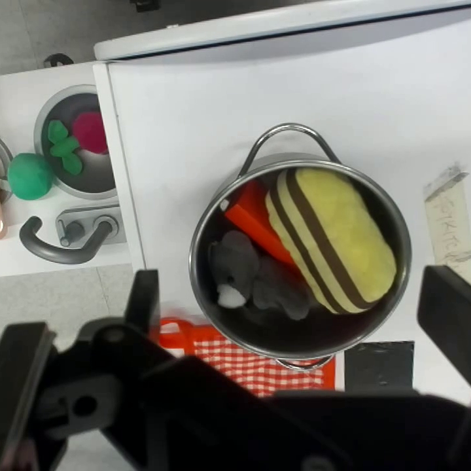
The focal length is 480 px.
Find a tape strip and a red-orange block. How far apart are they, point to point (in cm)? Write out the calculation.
Tape strip: pixel (451, 226), depth ≈ 31.2 cm
Red-orange block: pixel (262, 222), depth ≈ 28.9 cm
Gap in the image plane ≈ 12.5 cm
Depth gap = 31.2 - 28.9 = 2.3 cm
Distance = √(gap in the image plane² + depth gap²) = √(12.5² + 2.3²) = 12.7 cm
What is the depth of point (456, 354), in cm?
13.9
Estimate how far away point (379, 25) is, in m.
0.276
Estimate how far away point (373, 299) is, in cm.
25.5
